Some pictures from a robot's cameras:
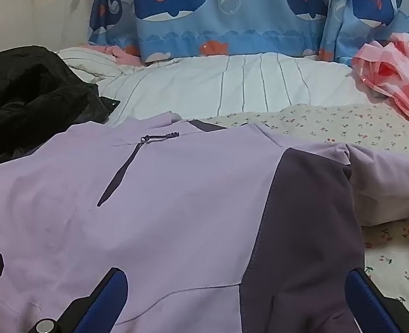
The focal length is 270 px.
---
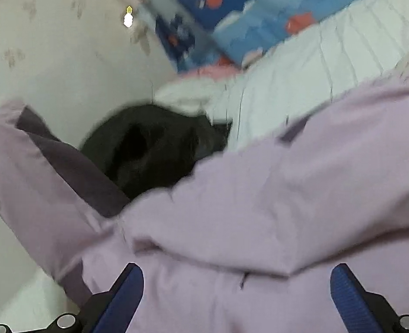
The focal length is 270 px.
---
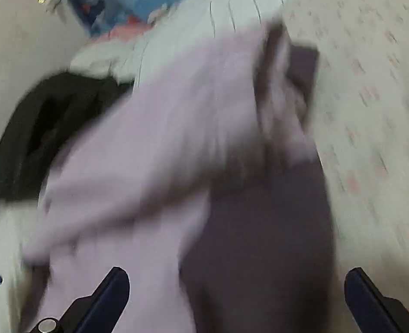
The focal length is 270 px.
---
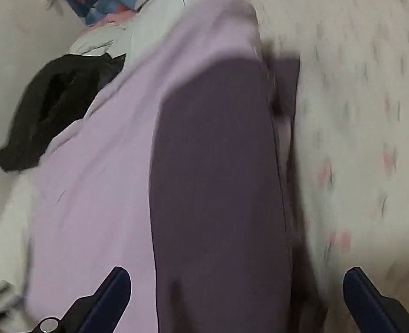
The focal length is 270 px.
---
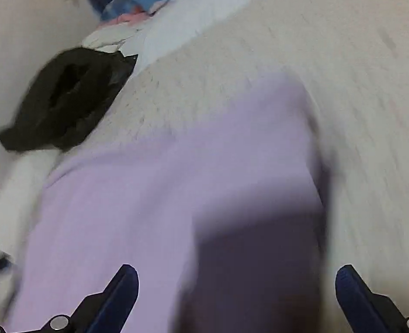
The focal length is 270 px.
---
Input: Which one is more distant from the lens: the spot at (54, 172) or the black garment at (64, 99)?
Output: black garment at (64, 99)
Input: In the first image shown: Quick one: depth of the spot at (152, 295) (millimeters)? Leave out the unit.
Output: 149
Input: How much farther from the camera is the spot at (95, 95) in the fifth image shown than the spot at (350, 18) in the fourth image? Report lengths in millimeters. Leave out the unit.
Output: 555
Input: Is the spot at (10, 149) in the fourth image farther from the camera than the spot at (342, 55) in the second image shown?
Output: Yep.
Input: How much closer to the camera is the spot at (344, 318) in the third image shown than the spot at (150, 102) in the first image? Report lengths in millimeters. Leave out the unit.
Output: 506
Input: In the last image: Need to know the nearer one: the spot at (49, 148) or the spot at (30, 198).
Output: spot at (30, 198)
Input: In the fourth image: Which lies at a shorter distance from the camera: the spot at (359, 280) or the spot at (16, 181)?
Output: spot at (359, 280)
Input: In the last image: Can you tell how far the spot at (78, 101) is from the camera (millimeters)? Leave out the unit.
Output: 767
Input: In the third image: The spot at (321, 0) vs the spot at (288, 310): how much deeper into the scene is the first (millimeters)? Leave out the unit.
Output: 232
